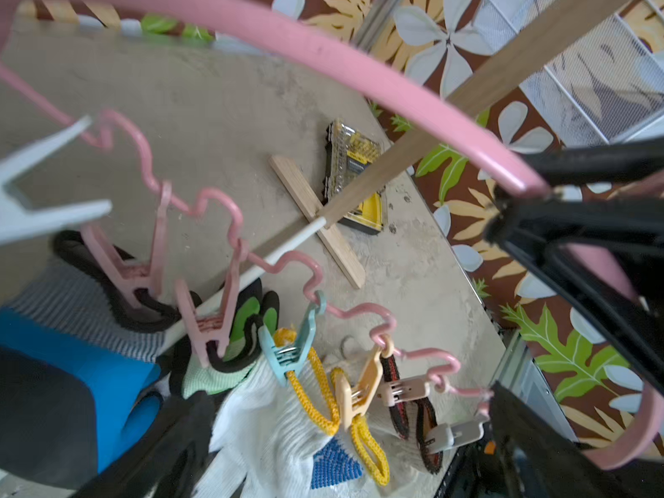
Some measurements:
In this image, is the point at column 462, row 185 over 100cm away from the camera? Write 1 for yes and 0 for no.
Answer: 0
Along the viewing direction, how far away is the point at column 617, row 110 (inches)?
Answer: 15.7in
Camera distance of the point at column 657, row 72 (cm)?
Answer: 36.0cm
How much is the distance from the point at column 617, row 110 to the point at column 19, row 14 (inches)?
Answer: 31.7in
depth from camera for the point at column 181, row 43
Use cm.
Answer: 44.8cm
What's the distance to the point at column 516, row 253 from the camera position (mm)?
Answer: 78mm
